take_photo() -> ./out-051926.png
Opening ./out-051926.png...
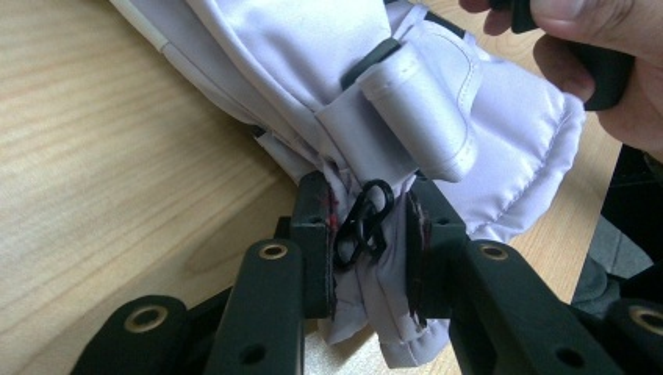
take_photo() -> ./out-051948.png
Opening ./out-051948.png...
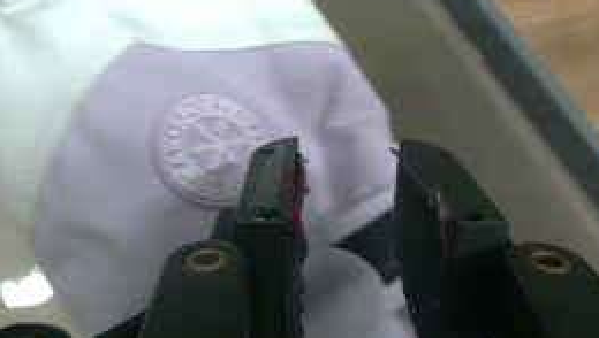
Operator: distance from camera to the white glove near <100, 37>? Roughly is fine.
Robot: ~11 cm
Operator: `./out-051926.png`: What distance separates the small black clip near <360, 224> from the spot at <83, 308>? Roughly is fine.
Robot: ~7 cm
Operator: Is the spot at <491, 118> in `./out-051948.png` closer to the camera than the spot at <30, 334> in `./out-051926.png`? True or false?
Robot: false
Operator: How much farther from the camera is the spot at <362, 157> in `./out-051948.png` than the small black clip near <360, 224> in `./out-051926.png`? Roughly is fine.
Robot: 3 cm
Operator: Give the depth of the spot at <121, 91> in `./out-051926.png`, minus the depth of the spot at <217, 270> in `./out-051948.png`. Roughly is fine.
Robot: 5 cm
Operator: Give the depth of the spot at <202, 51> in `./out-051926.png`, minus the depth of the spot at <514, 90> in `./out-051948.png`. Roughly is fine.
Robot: -3 cm
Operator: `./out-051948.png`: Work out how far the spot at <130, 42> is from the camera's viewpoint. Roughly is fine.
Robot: ~11 cm
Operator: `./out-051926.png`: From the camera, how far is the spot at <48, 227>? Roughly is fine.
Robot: ~9 cm
